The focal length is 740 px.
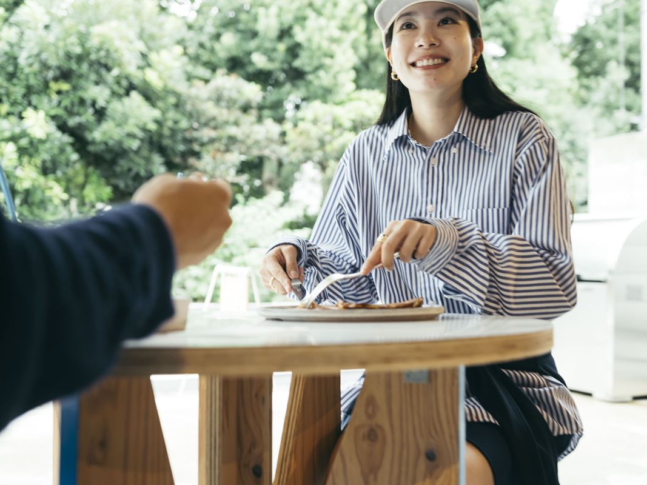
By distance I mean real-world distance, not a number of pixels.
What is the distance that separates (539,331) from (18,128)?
684 cm

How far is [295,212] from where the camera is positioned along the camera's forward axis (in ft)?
26.2

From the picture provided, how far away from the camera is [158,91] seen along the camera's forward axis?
295 inches

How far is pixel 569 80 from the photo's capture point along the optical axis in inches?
340

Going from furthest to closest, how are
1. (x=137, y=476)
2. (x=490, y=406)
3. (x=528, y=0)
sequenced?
1. (x=528, y=0)
2. (x=490, y=406)
3. (x=137, y=476)

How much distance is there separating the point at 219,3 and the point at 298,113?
1413 mm

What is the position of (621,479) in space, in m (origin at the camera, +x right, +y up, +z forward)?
(1.09, -0.87, 2.73)

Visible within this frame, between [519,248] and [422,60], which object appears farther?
[422,60]

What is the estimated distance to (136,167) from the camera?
292 inches

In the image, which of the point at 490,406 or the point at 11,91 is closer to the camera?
the point at 490,406

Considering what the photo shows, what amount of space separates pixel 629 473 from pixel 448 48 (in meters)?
2.06

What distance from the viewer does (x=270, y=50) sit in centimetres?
808

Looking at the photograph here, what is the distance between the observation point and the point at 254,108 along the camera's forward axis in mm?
7919

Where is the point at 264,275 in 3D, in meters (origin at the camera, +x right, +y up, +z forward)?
(-0.11, -0.06, 1.33)

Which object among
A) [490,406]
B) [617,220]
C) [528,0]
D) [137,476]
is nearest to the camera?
[137,476]

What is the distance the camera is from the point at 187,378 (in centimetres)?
495

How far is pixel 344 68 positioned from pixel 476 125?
6.80 meters

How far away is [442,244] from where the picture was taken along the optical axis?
3.56 ft

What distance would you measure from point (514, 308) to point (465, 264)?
0.44ft

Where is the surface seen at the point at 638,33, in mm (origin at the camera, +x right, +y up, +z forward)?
(3601, 2390, 8529)

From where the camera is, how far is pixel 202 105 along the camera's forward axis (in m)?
7.73

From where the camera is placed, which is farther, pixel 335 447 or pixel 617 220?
pixel 617 220

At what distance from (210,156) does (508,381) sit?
22.5 ft
